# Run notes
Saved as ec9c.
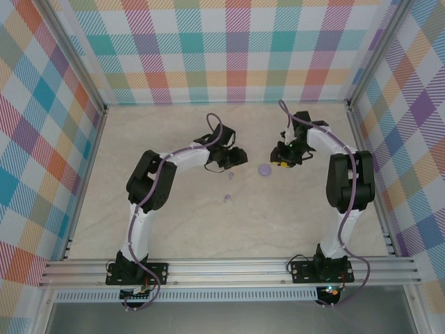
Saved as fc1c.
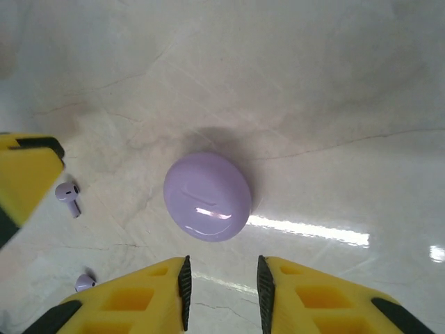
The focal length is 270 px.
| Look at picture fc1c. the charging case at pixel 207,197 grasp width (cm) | 4.7 |
